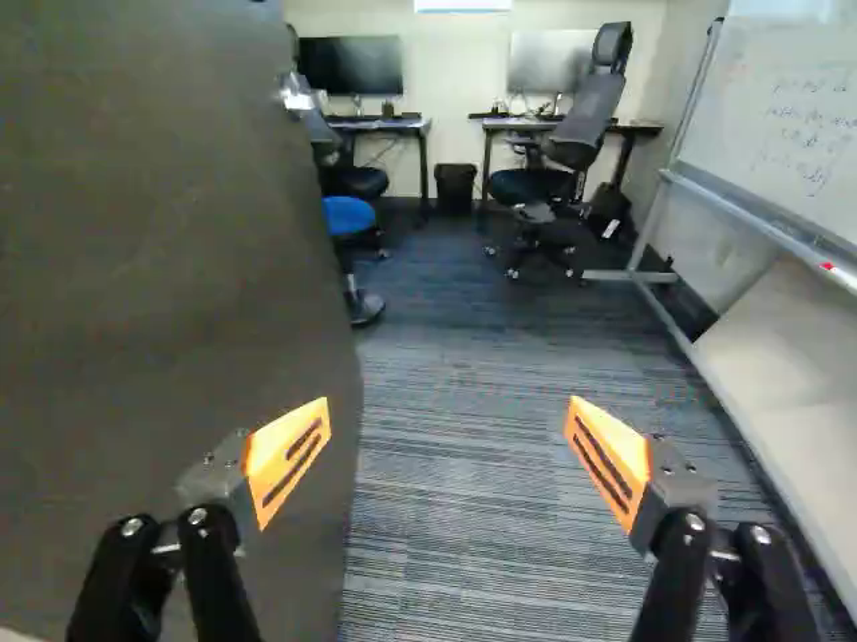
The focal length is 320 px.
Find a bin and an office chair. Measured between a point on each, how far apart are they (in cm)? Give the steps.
Bin: pixel (455, 185), depth ≈ 278.9 cm
Office chair: pixel (576, 127), depth ≈ 171.1 cm
Gap in the image plane ≈ 62.7 cm
Depth gap = 278.9 - 171.1 = 107.8 cm
Straight-line distance = sqrt(gap in the image plane^2 + depth gap^2) = sqrt(62.7^2 + 107.8^2) = 124.7 cm
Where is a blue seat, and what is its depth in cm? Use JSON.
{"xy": [350, 216], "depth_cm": 130.9}
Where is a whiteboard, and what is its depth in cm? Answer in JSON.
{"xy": [790, 121], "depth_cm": 90.1}
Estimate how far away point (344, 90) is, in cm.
246.6
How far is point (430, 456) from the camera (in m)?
1.087
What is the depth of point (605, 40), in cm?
153.8
